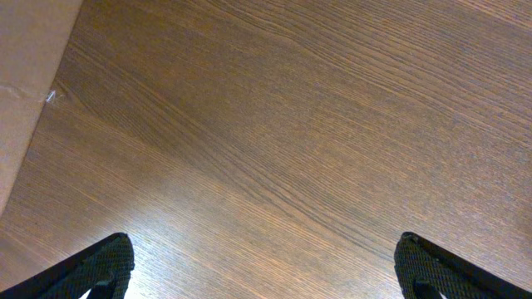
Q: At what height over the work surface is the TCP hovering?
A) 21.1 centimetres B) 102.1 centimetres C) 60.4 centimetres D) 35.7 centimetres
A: A
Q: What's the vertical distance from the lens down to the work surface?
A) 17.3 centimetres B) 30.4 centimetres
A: B
